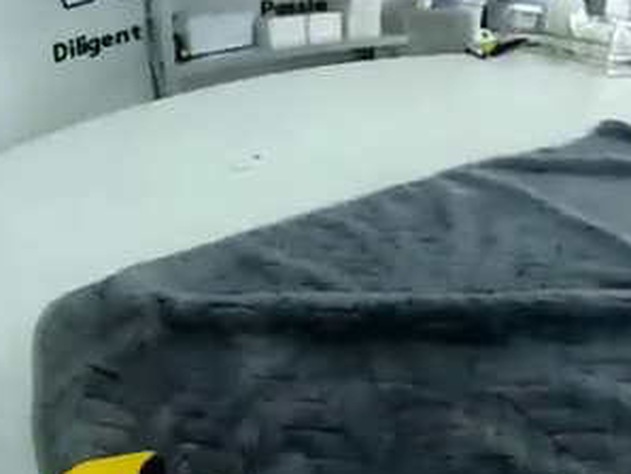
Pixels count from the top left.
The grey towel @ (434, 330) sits 22.8 centimetres from the camera.
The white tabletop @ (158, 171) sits 54.0 centimetres from the camera.
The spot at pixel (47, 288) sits 33.3 centimetres from the camera.
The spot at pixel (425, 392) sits 19.5 centimetres from the camera.
